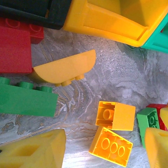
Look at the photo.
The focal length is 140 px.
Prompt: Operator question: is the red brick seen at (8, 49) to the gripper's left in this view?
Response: yes

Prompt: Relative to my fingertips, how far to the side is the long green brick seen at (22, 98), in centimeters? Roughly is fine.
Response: left by 6 cm

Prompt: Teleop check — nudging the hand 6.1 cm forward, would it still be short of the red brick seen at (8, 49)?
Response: no

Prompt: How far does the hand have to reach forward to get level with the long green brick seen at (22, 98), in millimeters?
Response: 15 mm

